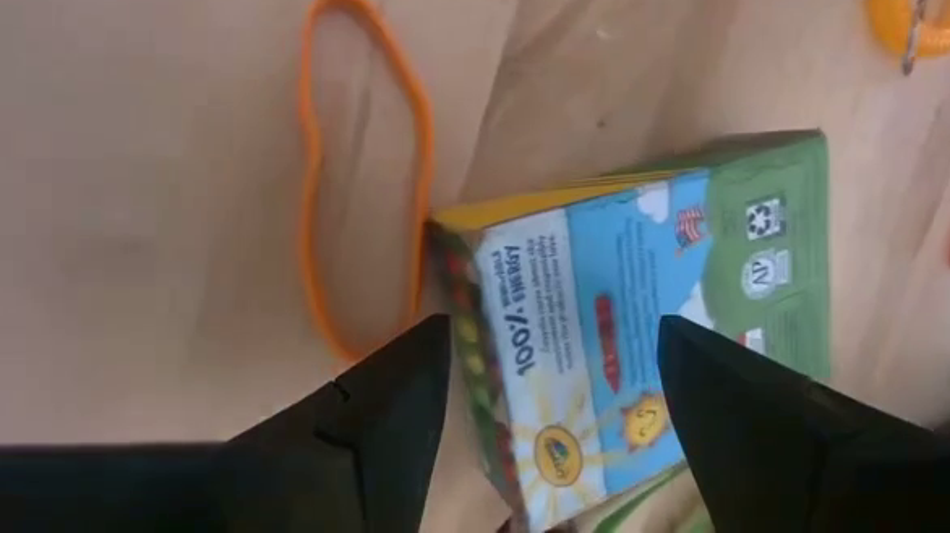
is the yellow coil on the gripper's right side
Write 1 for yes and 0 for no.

1

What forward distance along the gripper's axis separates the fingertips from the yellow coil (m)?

0.096m.

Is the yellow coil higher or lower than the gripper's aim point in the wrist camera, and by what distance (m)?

0.064m up.

